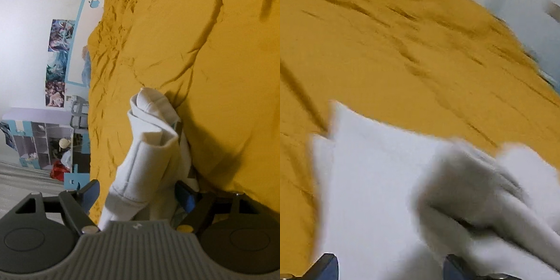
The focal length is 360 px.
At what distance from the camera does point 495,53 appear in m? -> approximately 1.30 meters
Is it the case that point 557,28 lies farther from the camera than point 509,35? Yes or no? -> yes
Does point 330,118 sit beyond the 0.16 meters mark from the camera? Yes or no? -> yes
